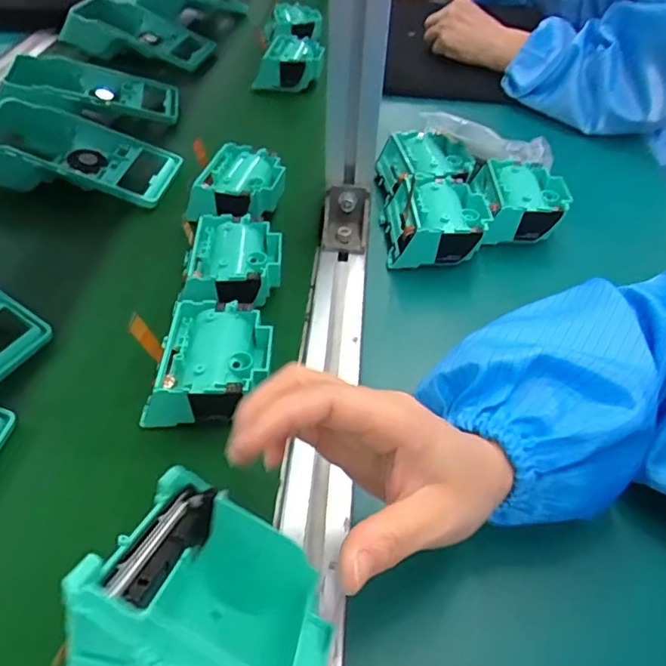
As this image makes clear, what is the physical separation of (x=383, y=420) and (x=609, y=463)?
0.433 ft

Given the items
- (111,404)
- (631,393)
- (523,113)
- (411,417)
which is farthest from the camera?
(523,113)

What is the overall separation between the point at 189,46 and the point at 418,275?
528 millimetres

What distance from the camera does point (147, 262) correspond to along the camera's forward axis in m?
0.451

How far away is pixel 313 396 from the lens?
19.3 cm

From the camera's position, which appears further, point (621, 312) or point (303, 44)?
point (303, 44)

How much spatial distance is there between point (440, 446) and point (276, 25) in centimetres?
69.3

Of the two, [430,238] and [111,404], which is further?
[430,238]

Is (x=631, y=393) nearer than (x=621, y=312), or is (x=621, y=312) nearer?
(x=631, y=393)

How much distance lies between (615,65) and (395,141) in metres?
0.253

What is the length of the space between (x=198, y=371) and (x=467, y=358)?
0.153 metres

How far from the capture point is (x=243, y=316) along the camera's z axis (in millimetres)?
354

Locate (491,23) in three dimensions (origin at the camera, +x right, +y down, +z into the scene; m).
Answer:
(0.191, -0.374, 0.652)

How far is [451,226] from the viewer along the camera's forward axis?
40.7cm

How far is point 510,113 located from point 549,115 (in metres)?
0.044

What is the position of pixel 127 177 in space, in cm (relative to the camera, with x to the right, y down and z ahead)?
(-20.3, -15.3, 53.3)

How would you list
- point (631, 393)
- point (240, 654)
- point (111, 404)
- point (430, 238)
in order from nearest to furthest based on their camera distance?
point (240, 654) → point (631, 393) → point (111, 404) → point (430, 238)

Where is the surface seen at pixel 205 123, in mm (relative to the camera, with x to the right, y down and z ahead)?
(-180, -297, 766)

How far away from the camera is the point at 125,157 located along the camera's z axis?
51.8 cm

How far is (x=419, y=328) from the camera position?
1.434ft

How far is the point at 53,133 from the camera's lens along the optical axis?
0.539 m

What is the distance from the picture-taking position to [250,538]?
19.9 cm

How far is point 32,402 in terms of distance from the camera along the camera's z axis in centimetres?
36.0
